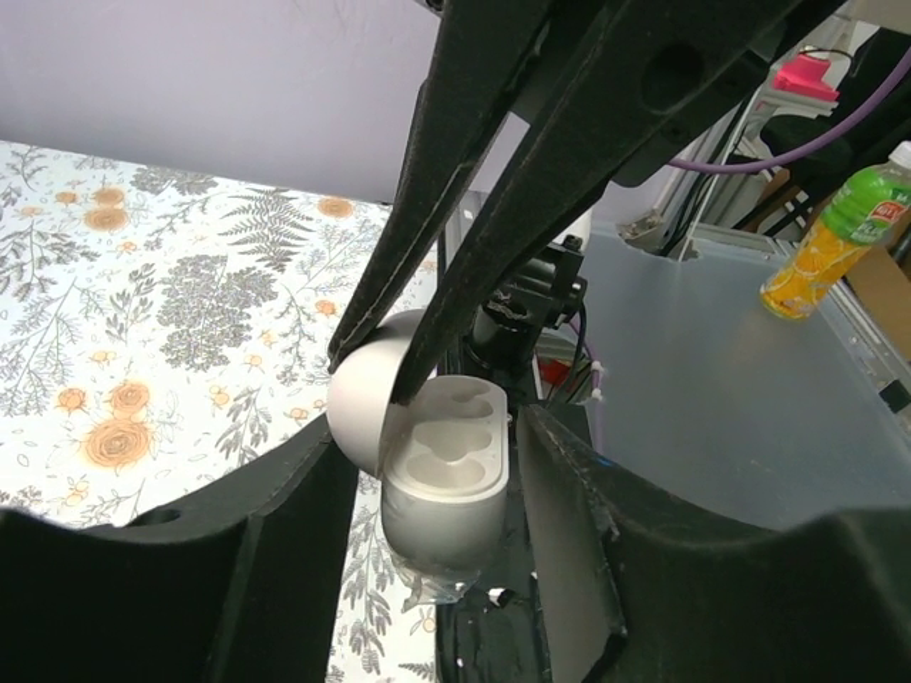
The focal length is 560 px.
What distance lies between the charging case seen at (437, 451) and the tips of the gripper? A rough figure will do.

0.04 meters

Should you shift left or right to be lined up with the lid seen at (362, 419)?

Left

